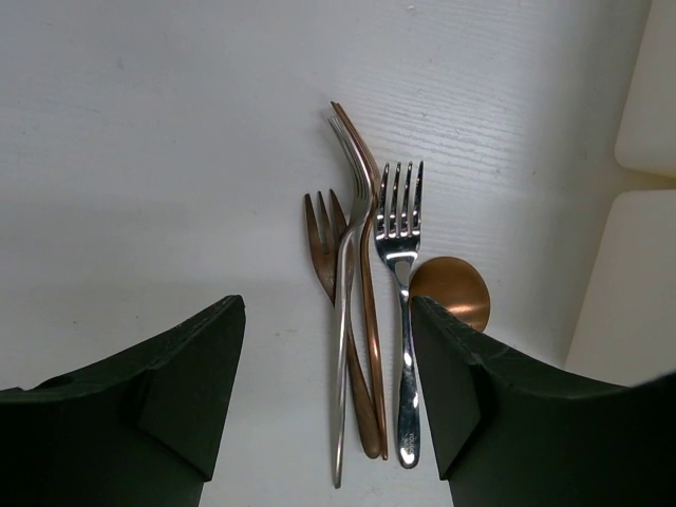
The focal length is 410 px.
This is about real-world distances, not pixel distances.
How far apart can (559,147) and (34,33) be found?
0.943ft

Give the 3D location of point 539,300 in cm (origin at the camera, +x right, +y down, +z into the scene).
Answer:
(12.5, 2.6, 25.9)

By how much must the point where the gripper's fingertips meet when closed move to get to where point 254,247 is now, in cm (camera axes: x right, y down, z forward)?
(-4.3, -2.3, 8.2)

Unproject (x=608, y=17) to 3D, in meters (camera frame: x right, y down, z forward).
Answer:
(0.154, -0.139, 0.236)

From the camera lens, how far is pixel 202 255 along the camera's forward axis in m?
0.23

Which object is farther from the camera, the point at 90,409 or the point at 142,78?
the point at 142,78

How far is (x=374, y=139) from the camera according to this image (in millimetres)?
230

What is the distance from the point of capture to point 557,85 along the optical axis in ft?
0.78

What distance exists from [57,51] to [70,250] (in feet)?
0.33

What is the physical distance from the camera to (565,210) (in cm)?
25.2

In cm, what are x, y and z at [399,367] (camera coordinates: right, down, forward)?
(3.6, 6.6, 25.5)

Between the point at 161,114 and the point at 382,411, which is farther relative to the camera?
the point at 382,411

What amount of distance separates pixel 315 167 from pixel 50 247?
148 mm

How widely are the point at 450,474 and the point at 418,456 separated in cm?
18.6

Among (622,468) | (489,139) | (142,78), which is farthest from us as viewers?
(489,139)

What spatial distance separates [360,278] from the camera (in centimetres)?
24.2

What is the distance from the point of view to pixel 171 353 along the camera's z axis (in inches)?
3.60

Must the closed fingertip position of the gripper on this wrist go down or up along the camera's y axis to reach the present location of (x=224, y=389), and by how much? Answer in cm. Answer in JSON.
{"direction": "down", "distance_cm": 2.4}

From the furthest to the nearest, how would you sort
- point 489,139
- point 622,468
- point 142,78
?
point 489,139 → point 142,78 → point 622,468

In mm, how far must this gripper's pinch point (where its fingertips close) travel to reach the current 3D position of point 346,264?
85

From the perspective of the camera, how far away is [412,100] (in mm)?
229

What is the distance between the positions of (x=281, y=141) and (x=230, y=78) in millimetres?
41

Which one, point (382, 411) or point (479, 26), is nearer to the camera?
point (479, 26)

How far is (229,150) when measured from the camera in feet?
0.73

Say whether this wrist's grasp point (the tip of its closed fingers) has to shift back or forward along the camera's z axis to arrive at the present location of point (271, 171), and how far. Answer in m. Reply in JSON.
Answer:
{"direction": "forward", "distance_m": 0.076}

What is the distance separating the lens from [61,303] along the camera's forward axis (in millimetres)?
223

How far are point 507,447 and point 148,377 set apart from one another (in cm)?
6.5
